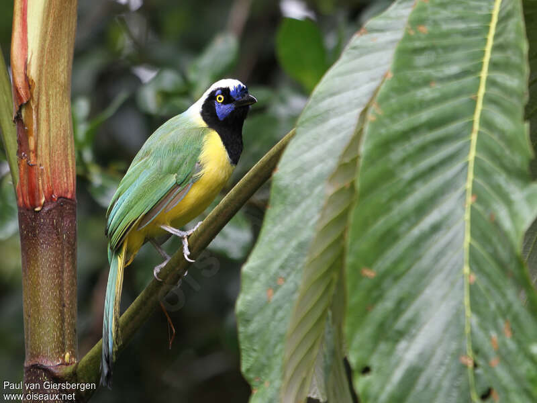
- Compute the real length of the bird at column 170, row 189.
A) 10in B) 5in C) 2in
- A
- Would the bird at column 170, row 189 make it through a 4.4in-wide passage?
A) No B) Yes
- B
